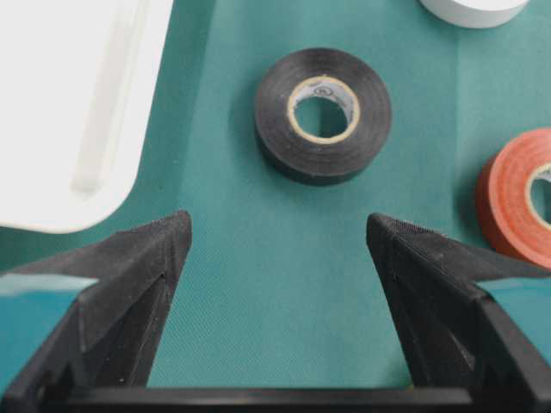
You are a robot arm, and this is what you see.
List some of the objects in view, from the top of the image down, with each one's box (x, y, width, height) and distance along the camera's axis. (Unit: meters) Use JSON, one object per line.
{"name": "white plastic tray", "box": [0, 0, 172, 233], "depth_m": 0.291}
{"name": "black tape roll", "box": [255, 48, 137, 136], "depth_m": 0.281}
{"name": "red tape roll", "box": [476, 128, 75, 140], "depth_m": 0.268}

